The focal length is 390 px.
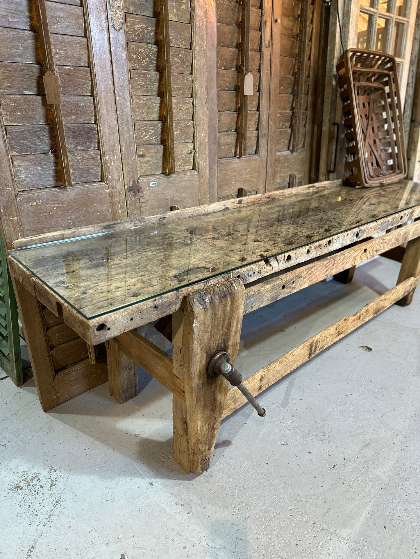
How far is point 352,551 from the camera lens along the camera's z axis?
1463 millimetres

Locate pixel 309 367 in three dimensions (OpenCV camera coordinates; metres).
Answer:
(0.65, 0.57, 2.57)

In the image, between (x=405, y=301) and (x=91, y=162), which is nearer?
(x=91, y=162)

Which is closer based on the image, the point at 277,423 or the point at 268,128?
the point at 277,423

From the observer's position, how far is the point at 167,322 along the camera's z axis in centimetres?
250

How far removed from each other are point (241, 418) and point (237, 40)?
8.08 ft

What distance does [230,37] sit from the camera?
264cm

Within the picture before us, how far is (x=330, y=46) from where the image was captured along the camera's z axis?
10.9ft

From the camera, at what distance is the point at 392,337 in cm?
290

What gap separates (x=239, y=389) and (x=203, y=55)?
6.70 feet

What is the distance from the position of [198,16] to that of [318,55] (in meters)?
1.46

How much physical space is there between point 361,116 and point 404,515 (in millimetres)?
2913

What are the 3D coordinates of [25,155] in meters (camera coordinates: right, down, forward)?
(-0.89, -0.60, 1.90)

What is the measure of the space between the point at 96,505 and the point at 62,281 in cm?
96

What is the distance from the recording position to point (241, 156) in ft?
9.68

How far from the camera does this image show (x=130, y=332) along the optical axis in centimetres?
186

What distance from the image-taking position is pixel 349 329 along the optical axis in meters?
2.51

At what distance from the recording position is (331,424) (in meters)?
2.09

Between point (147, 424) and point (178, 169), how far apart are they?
5.12 feet

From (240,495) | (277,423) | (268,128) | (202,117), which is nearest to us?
(240,495)

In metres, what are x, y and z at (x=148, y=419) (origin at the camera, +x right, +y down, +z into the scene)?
(-0.33, 0.76, 2.12)

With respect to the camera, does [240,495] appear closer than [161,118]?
Yes

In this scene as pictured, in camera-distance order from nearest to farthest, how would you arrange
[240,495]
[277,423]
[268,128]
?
[240,495] < [277,423] < [268,128]
